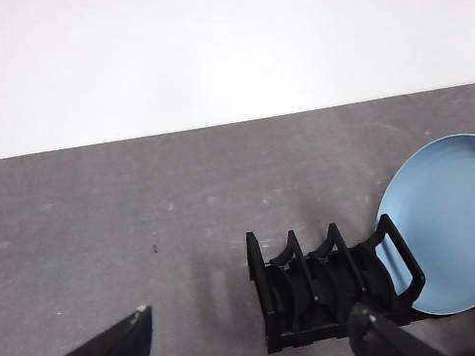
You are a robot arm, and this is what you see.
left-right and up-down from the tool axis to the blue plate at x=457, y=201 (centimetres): right by 23 / down by 7
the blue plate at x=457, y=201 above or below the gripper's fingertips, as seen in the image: above
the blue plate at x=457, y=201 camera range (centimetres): 50
